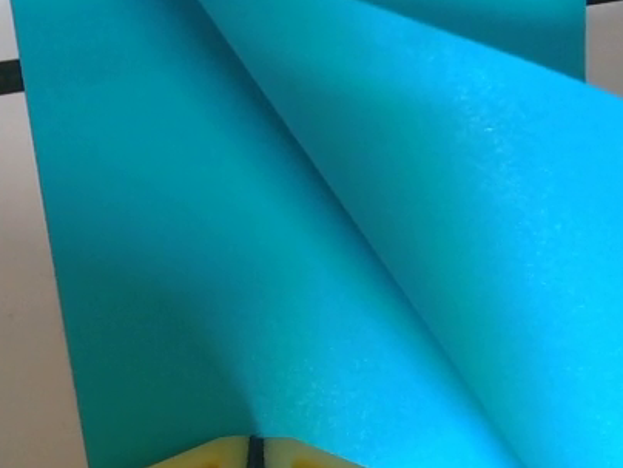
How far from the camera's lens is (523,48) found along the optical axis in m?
0.111

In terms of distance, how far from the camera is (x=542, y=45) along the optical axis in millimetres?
113

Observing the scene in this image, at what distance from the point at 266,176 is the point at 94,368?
0.036 metres

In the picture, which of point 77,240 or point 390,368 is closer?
point 77,240

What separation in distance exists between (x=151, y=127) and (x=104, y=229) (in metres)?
0.015

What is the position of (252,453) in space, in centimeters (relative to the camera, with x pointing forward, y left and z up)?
(8.3, 0.8, -3.0)

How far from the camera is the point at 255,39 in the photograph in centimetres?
7.6

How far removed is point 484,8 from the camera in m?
0.106

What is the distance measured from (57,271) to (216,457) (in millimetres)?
33

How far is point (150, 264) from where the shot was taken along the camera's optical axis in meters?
0.083

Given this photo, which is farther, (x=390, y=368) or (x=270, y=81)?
(x=390, y=368)

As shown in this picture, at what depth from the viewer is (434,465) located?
0.111m

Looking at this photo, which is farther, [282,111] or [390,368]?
[390,368]

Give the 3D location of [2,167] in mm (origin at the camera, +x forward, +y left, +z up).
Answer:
(73, 39, 8)

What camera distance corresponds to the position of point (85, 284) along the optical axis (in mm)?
79

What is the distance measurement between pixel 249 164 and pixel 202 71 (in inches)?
0.57

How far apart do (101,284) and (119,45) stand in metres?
0.032

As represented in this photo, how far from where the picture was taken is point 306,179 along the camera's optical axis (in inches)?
3.60

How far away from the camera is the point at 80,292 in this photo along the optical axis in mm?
79

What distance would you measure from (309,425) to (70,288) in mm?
44

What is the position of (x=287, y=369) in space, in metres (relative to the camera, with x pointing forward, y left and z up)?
(0.095, 0.004, -0.021)
